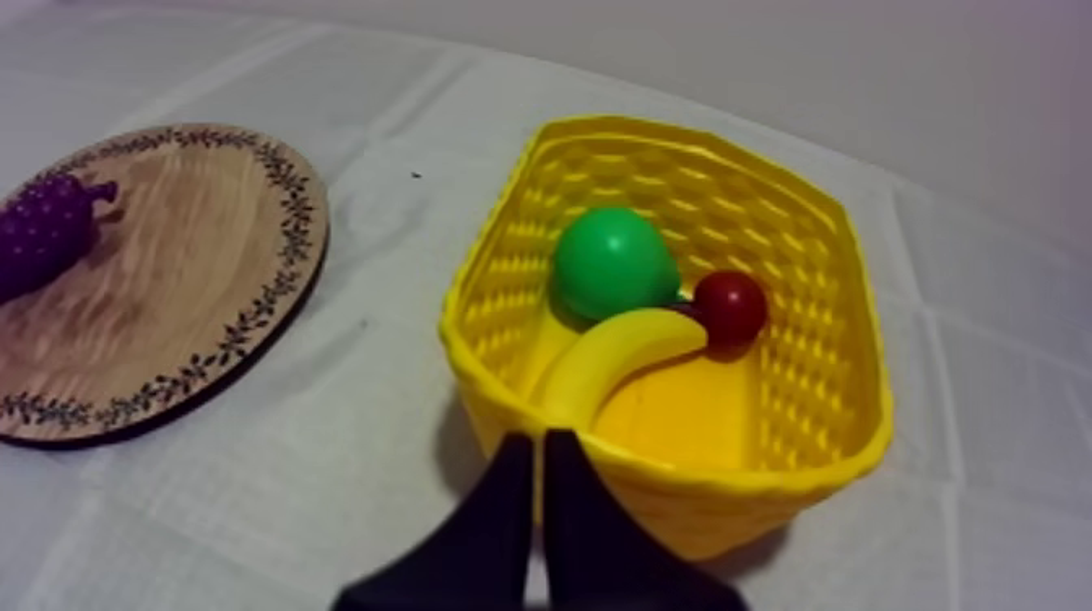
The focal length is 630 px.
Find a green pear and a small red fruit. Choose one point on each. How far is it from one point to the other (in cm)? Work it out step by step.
Green pear: pixel (611, 262), depth ≈ 34.3 cm
Small red fruit: pixel (732, 306), depth ≈ 35.7 cm
Gap in the image plane ≈ 7.5 cm
Depth gap = 35.7 - 34.3 = 1.4 cm
Distance = √(gap in the image plane² + depth gap²) = √(7.5² + 1.4²) = 7.6 cm
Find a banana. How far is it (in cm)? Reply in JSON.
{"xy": [621, 361], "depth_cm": 32.5}
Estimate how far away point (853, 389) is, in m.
0.263
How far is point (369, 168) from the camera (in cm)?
45.5
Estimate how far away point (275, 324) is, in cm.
32.3
